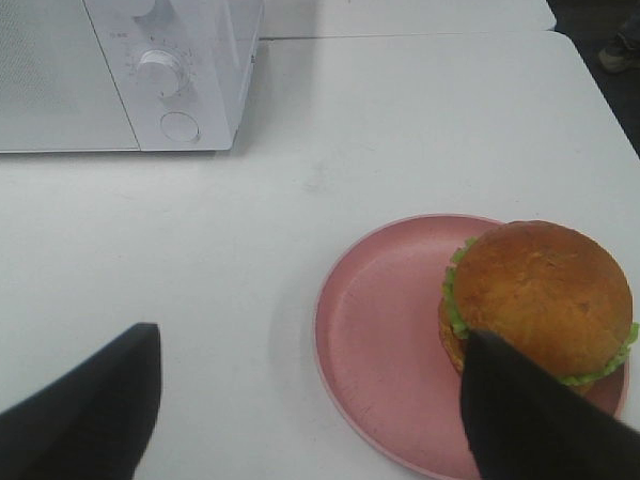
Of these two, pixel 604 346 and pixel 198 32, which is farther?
pixel 198 32

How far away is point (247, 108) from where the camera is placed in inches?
23.38

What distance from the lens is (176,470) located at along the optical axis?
34.7 centimetres

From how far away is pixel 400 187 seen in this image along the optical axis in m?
0.500

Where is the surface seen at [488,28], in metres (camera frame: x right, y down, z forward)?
(0.214, -0.269, 0.677)

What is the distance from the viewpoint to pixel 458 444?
1.124 feet

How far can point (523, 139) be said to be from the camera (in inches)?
21.12

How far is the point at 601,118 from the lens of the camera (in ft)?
1.812

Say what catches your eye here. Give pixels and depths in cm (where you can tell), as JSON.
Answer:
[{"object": "shoe", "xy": [630, 48]}, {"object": "pink plate", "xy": [387, 352], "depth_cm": 38.6}, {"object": "burger", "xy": [540, 296], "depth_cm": 29.4}]

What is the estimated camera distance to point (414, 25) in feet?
2.269

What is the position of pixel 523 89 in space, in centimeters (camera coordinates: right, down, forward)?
(22.5, -16.7, 59.1)

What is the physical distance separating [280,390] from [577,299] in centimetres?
19.9

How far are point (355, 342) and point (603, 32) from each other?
2146 mm

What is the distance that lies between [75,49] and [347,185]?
264mm

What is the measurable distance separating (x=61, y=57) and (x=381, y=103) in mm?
318

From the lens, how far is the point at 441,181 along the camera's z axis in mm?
503

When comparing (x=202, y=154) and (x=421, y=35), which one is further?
(x=421, y=35)

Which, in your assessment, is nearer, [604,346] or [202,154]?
[604,346]
